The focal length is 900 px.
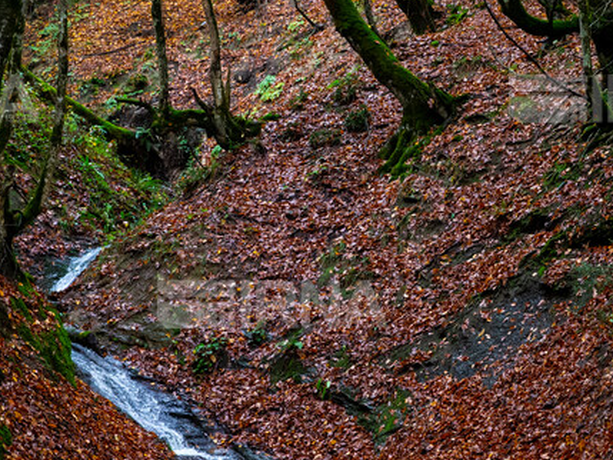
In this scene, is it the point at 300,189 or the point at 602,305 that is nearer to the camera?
the point at 602,305

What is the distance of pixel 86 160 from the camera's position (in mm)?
22776

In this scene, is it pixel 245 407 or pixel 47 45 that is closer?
pixel 245 407

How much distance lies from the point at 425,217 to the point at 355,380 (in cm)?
379

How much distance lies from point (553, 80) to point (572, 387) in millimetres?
8004

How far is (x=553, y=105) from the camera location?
16885 mm

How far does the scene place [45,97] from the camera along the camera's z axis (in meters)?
23.8

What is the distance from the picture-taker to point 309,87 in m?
22.9

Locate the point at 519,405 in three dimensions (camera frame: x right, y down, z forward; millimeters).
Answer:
(2914, 2395, 11979)

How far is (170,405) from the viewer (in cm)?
1499

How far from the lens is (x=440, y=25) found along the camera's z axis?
72.9ft

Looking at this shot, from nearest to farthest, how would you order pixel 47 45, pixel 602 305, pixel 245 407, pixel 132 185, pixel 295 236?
pixel 602 305, pixel 245 407, pixel 295 236, pixel 132 185, pixel 47 45

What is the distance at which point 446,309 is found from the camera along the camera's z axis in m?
14.7

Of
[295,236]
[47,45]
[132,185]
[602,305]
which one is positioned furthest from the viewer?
[47,45]

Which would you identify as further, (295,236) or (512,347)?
(295,236)

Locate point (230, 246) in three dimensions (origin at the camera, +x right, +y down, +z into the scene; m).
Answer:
(-1.53, 0.35, 18.61)

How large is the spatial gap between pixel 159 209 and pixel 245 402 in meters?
8.22

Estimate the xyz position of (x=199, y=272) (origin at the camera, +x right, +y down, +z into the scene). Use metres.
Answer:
(-2.11, 0.85, 18.14)

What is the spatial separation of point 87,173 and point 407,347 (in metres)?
10.9

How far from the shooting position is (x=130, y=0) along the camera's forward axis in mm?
33844

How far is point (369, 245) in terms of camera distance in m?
17.2

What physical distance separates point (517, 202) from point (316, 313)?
415 centimetres

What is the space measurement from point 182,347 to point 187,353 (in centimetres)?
22
